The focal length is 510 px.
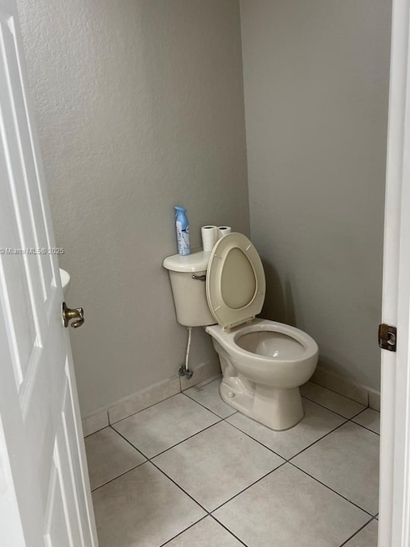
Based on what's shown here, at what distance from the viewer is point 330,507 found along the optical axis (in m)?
1.82

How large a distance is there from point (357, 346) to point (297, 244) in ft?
1.82

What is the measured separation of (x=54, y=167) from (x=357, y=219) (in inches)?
50.3

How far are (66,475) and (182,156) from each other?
1591 millimetres

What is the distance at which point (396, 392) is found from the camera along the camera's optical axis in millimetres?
1027

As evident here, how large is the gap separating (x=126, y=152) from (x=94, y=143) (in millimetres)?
150

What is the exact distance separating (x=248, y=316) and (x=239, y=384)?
0.33m

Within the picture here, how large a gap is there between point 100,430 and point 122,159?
1221 mm

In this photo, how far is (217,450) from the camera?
2157 millimetres

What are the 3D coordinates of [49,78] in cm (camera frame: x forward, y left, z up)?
(191, 59, 74)

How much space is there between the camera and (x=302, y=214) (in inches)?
94.8

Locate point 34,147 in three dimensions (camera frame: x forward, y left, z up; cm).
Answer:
(111, 37, 28)

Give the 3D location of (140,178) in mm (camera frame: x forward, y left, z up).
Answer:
(2227, 285, 421)

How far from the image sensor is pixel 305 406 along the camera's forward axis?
2413mm

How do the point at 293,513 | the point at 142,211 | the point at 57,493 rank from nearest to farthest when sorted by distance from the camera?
the point at 57,493, the point at 293,513, the point at 142,211

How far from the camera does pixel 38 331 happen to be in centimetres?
96

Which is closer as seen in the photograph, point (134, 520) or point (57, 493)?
point (57, 493)

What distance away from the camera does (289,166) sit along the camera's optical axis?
7.85 feet

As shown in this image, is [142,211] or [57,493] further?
[142,211]

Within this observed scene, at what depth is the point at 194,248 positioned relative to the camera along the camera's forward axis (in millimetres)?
2479

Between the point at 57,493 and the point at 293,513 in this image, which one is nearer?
the point at 57,493

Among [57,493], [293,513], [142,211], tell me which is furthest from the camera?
[142,211]

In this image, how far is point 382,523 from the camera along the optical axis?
1160mm
